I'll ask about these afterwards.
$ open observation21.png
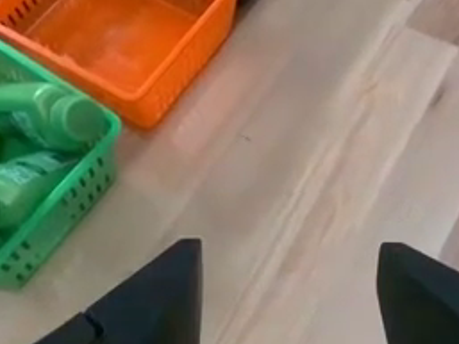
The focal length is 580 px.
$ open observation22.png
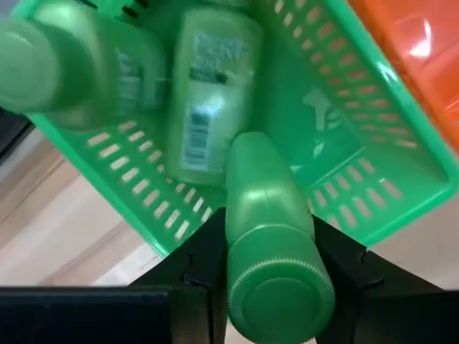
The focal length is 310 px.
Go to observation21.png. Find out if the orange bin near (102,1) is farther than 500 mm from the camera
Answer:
no
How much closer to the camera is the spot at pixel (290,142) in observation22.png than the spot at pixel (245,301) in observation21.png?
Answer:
138 mm
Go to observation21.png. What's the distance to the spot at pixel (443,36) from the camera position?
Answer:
about 373 mm
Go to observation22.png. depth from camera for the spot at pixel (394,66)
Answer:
about 105 mm
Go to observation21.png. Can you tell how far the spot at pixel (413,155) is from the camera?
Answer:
about 336 mm
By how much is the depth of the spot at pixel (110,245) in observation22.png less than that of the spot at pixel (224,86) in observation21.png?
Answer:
170 mm
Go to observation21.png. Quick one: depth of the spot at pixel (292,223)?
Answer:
about 324 mm
